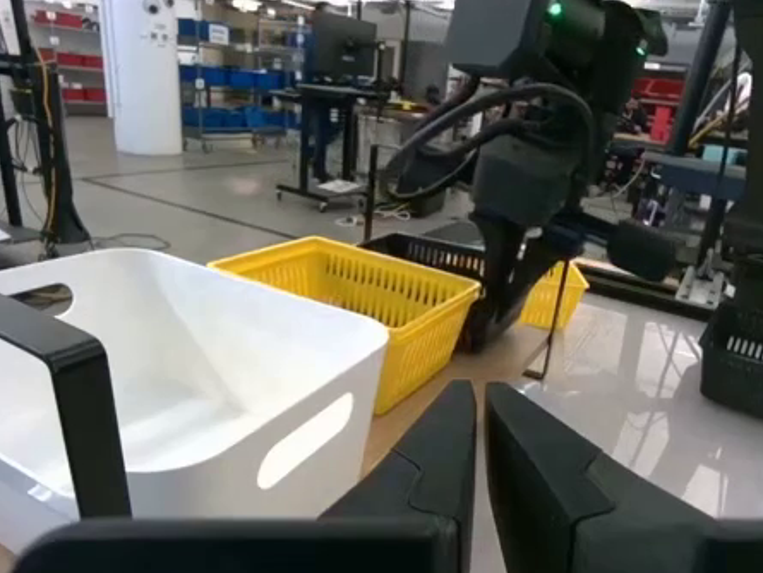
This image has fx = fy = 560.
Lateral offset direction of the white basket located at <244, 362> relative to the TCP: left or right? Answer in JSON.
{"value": "left"}
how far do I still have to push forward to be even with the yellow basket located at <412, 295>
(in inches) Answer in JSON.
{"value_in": 14.2}
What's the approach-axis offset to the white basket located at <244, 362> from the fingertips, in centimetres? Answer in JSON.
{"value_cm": 21.1}
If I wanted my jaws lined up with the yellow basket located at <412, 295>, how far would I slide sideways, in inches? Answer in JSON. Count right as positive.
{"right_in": -1.1}
